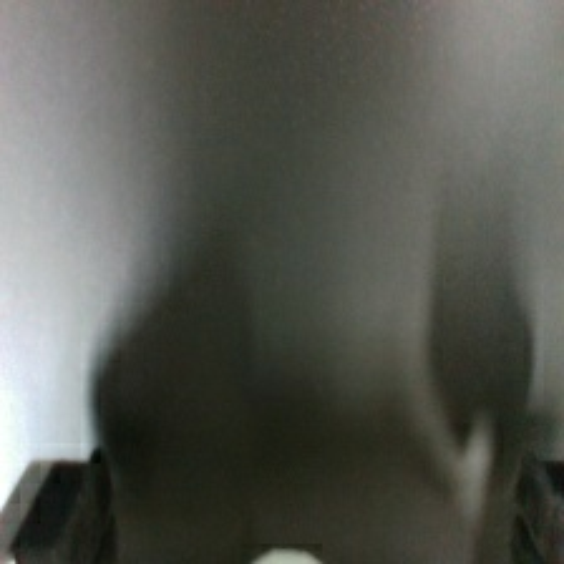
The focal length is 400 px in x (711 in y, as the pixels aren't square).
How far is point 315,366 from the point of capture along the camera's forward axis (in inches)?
3.43

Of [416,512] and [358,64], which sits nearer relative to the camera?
[358,64]

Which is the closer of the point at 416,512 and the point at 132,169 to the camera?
the point at 132,169

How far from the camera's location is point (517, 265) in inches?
3.30

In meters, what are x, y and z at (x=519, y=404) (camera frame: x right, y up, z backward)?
(0.053, -0.016, -0.091)

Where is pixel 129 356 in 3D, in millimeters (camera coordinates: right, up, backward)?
(-33, -9, -85)

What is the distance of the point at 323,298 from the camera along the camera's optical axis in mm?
84

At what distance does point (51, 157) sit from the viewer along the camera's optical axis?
75 mm

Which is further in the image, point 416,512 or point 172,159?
point 416,512

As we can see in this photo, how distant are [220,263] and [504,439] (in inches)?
2.74

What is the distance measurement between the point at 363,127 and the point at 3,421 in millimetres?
84

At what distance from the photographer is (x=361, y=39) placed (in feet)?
0.238

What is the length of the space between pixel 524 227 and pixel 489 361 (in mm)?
18

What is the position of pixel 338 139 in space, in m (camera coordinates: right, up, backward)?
(0.010, 0.015, -0.076)

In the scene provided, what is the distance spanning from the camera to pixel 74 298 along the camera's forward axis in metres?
0.081

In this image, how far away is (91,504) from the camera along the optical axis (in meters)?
0.070

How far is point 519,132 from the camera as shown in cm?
7.8

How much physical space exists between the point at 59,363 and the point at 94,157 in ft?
0.090

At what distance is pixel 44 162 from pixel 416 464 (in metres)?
0.087

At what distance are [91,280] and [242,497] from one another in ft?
0.141

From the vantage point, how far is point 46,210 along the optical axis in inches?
3.03
